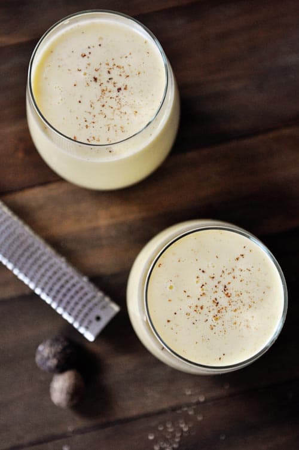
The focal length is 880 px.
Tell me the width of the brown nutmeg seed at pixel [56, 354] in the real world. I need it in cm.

About 1.9 cm.

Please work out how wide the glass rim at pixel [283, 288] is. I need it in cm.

Something like 7.1 cm.

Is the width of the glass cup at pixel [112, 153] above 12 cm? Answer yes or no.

No

